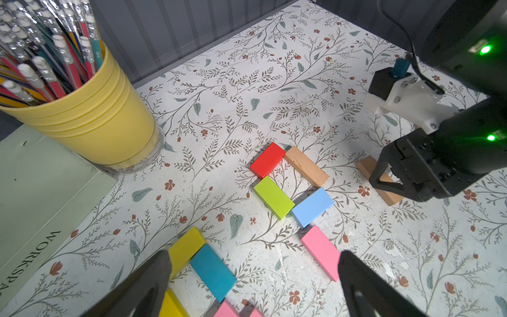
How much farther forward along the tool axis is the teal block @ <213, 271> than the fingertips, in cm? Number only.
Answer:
7.9
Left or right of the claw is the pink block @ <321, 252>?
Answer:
right
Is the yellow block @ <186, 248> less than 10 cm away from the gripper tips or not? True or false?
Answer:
false
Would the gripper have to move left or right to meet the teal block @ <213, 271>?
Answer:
left
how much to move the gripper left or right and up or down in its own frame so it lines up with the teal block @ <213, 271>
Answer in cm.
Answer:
5.1 left / 13.6 down
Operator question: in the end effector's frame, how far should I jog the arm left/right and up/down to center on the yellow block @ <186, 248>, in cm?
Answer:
8.9 left / 12.2 down
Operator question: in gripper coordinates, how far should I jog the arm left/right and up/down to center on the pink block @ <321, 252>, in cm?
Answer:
9.0 right / 12.3 down
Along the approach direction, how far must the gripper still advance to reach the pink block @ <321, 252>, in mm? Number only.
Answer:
94
